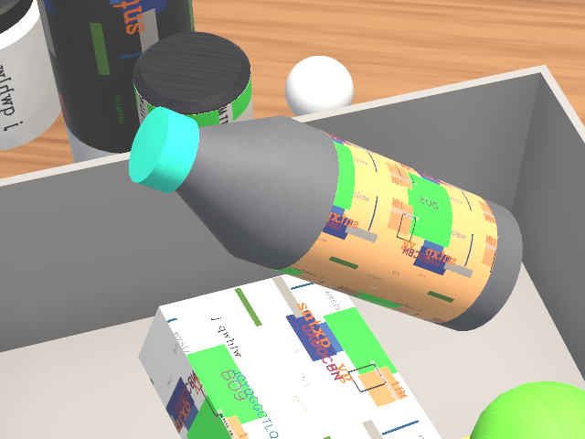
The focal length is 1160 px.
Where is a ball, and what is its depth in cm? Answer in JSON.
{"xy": [318, 86], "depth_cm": 65.0}
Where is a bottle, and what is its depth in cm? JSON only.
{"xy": [336, 215], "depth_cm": 44.2}
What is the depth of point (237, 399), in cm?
44.0
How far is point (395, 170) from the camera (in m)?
0.468
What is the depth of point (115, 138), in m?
0.603
